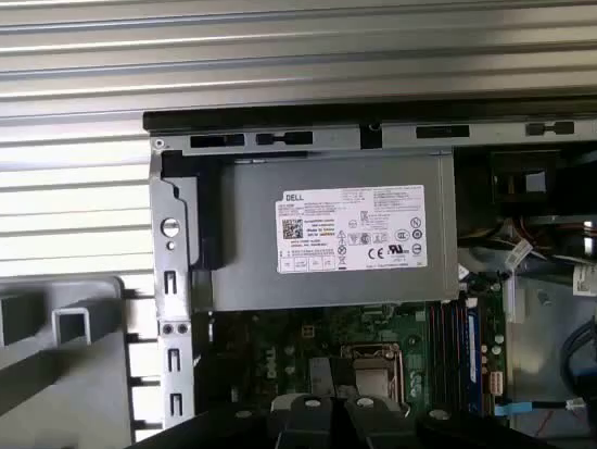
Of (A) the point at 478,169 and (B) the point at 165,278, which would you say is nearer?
(B) the point at 165,278

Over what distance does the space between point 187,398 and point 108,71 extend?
30.1cm

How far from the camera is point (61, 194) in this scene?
37.7cm

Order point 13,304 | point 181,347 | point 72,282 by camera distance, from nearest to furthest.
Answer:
point 181,347, point 13,304, point 72,282

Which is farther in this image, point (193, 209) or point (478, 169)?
point (478, 169)

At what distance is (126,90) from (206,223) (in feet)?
0.748

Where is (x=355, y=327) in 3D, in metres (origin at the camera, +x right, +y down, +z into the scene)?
(0.049, 0.089, 0.366)

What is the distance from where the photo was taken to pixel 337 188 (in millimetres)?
224

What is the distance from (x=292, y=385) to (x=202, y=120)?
23.9cm

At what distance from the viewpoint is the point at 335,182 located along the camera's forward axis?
0.224 meters

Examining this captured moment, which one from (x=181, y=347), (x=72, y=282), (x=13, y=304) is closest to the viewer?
(x=181, y=347)

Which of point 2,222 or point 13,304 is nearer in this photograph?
point 13,304

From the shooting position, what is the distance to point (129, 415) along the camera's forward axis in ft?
1.216

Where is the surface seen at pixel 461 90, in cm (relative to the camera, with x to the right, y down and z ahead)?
(14.2, -11.6, 37.6)

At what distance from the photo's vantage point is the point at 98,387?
1.213ft

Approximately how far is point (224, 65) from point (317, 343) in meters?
0.253

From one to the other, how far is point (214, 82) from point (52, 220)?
188 millimetres

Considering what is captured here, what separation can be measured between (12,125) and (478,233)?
419 millimetres

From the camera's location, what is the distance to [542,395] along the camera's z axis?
15.03 inches

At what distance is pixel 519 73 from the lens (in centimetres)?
37.6

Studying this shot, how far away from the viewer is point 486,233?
14.48 inches

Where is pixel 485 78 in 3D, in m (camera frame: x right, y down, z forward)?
(0.163, -0.126, 0.376)

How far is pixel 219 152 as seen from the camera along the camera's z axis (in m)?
0.213
